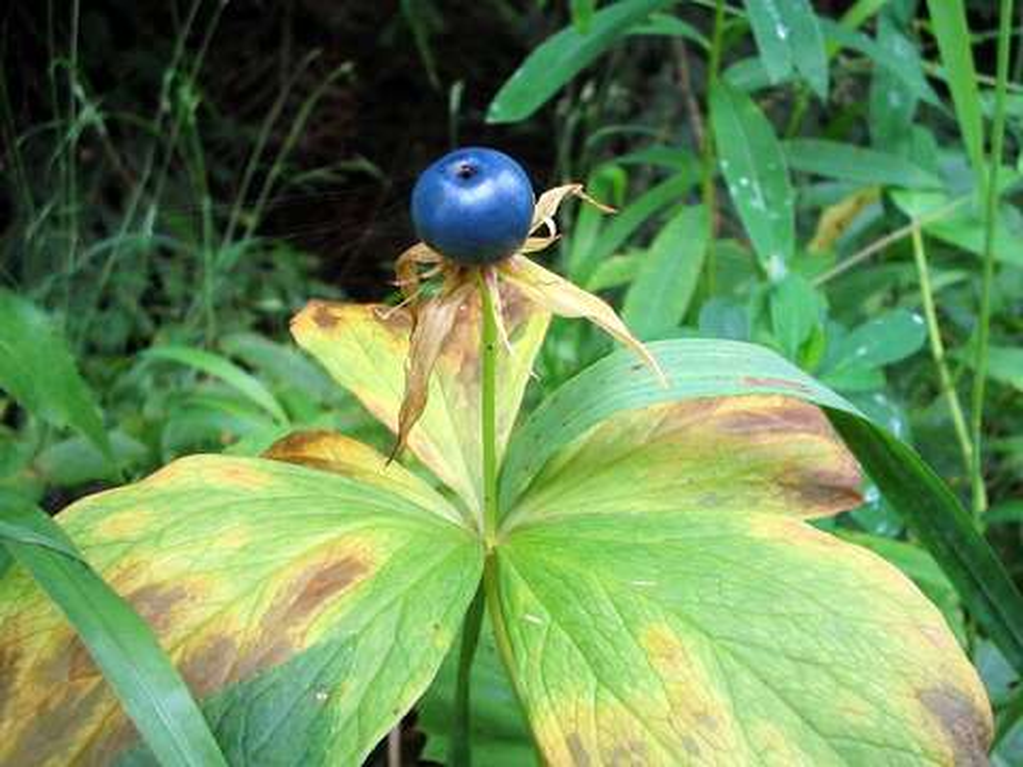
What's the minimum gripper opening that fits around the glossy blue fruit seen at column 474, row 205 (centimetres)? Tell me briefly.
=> Around 1.2cm across.
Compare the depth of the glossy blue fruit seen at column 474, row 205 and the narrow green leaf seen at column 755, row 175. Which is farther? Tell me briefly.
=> I'd go with the narrow green leaf.
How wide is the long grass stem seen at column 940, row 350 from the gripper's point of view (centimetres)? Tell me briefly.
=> The long grass stem seen at column 940, row 350: about 0.2cm.
